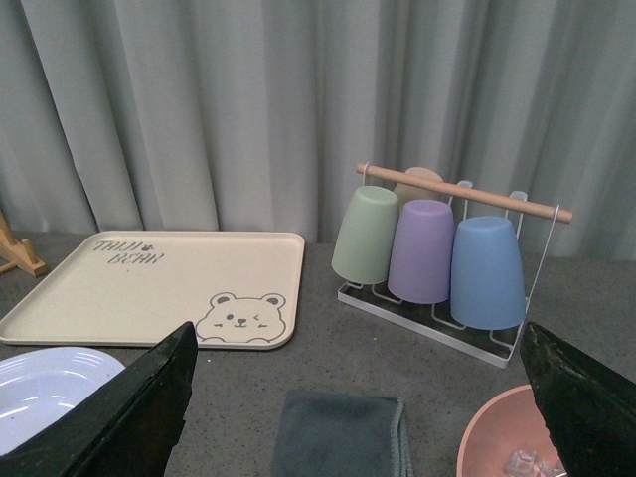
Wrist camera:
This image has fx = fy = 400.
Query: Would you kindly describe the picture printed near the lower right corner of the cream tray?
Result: It is a simple line drawing of a bear's face.
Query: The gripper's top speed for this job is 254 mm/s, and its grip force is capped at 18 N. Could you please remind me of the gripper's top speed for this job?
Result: 254 mm/s
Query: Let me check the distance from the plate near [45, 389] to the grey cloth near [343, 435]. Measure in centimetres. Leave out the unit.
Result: 32.0
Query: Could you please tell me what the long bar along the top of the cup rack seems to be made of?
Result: It seems to be made of wood.
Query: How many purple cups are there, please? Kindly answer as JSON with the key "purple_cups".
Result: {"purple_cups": 1}
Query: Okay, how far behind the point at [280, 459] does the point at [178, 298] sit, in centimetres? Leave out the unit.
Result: 20.8
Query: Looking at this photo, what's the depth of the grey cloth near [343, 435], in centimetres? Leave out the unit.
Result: 36.4
